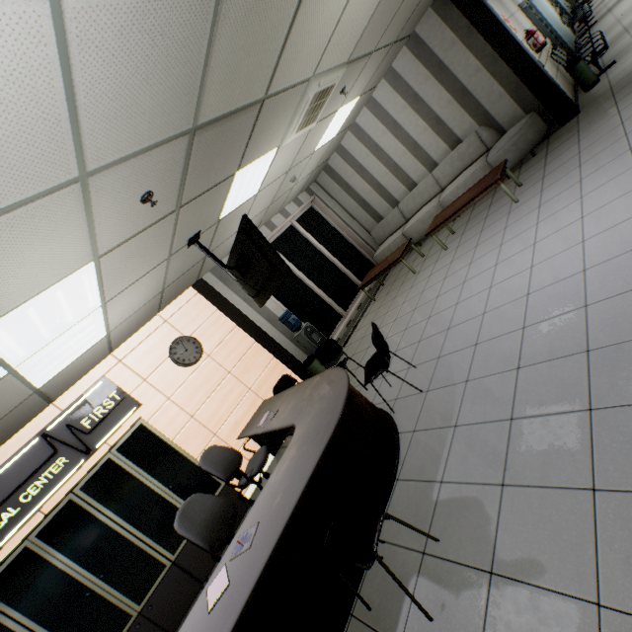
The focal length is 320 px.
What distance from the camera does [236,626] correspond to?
1886 mm

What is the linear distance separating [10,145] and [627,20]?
1252 centimetres

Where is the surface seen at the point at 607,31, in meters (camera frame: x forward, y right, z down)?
(8.41, 7.76, -7.58)

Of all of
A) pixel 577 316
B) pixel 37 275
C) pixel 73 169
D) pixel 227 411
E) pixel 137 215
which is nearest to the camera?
pixel 73 169

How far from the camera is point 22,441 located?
431 centimetres

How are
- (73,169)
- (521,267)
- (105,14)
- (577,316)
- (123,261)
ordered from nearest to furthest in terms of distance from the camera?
(105,14), (73,169), (577,316), (123,261), (521,267)

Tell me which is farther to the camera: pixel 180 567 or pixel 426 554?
pixel 180 567

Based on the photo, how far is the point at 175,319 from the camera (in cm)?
590

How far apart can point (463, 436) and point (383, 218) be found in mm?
7513

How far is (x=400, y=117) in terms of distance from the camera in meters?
7.15

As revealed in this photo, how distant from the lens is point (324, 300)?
26.3 feet

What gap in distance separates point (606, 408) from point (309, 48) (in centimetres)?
396

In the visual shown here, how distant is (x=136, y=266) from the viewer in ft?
11.8

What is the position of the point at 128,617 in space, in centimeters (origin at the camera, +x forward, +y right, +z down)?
(378, -224, 360)

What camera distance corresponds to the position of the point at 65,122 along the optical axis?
1.65 metres

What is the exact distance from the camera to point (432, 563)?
2041mm

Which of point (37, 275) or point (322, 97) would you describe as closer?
point (37, 275)

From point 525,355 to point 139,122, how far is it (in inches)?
133

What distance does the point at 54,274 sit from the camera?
8.14 ft

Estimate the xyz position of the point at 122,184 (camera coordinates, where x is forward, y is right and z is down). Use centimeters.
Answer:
(237, -145, -99)

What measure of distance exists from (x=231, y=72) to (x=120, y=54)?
3.49 ft

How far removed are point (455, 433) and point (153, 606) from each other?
4.30m

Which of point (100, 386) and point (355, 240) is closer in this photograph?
point (100, 386)
